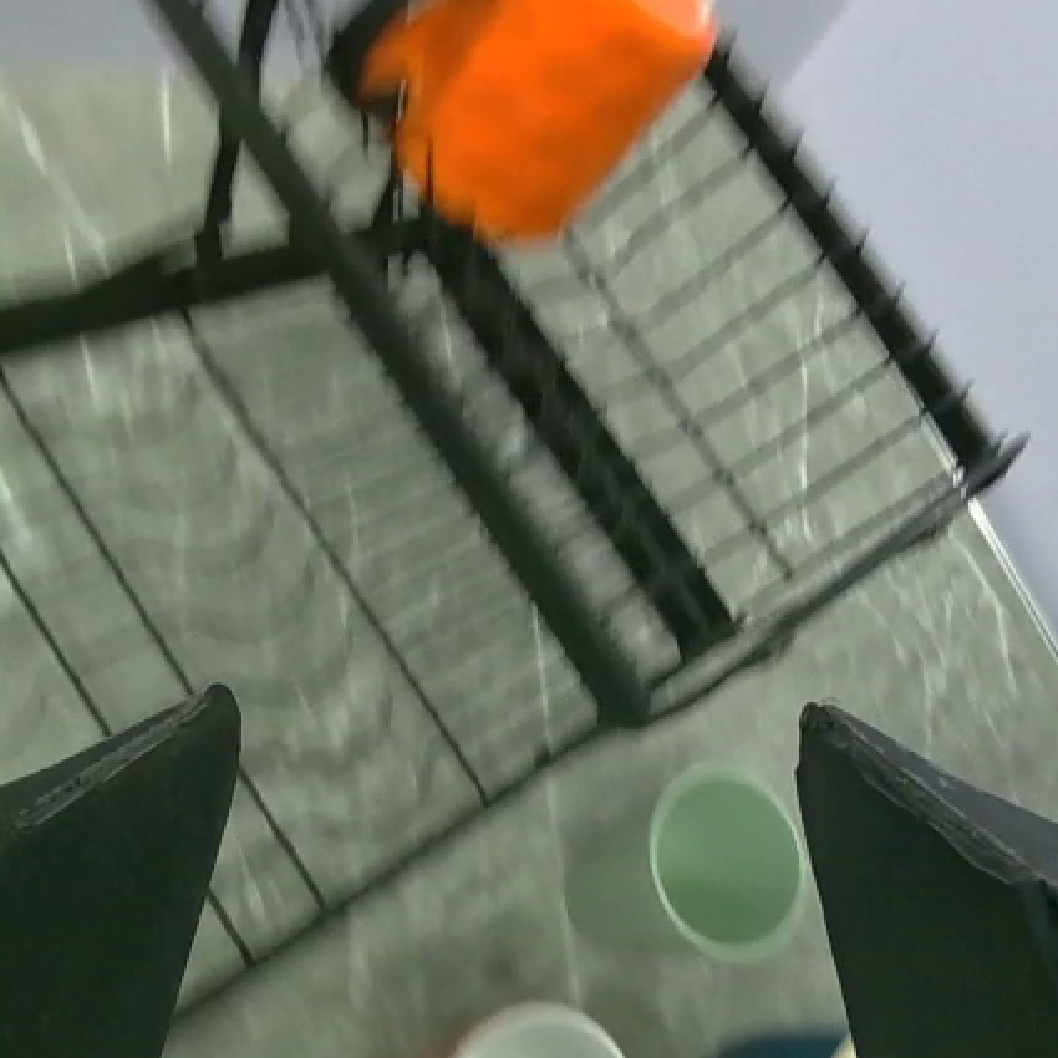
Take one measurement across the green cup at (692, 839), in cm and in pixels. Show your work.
Physical span ≈ 7.7 cm
Edges: (676, 949), (704, 764)
Span in the image = √((704 - 676)² + (949 - 764)²) = 187 px
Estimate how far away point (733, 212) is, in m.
0.757
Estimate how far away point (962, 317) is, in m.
0.781
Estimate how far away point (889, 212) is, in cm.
80.3
